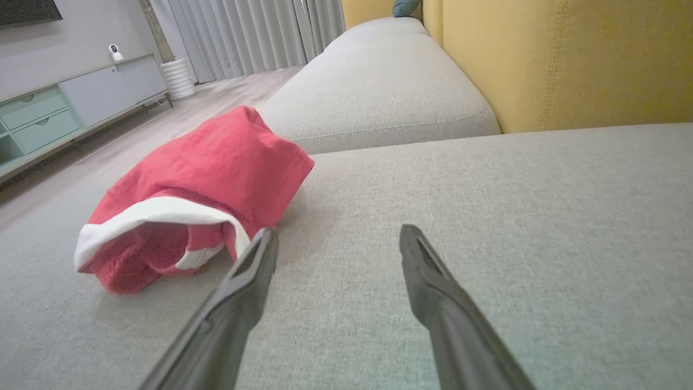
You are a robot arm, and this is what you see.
Operator: Would you say the spot at pixel 60,173 or the spot at pixel 388,304 is farther from the camera?
Robot: The spot at pixel 60,173
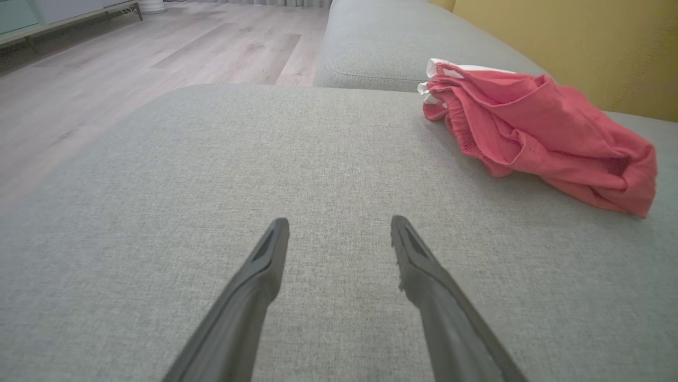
Operator: Would you say the yellow backrest seen at 583,42 or the pale wooden floor seen at 159,52 is farther from the camera?
Robot: The pale wooden floor
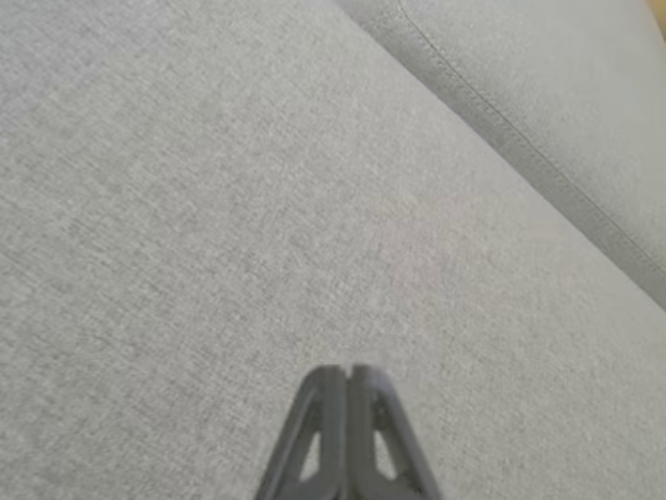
Operator: Would you say the spot at pixel 397,289 or the spot at pixel 589,400 is farther from the camera?
Robot: The spot at pixel 589,400
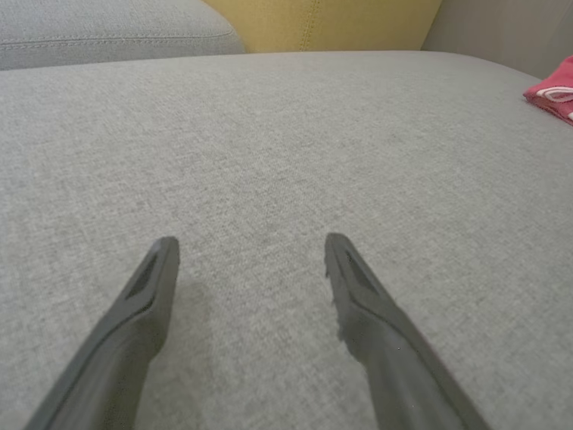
Operator: Would you say the spot at pixel 490,266 or the spot at pixel 423,393 is farther from the camera?
Robot: The spot at pixel 490,266
